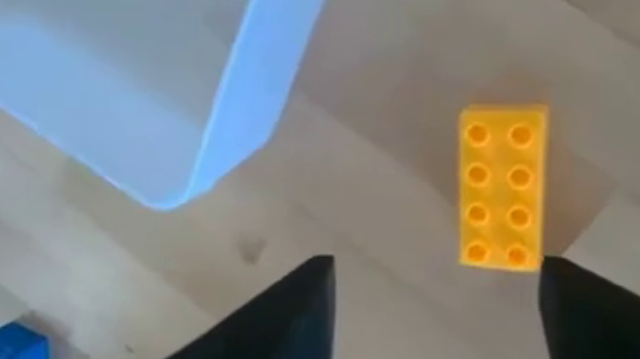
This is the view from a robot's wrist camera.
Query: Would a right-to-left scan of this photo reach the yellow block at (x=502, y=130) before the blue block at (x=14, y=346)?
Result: yes
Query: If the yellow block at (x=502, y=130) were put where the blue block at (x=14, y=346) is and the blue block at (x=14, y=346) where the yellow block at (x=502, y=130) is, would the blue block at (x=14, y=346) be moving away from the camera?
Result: no
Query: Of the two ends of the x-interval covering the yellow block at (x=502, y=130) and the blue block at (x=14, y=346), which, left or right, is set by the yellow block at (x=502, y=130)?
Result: right
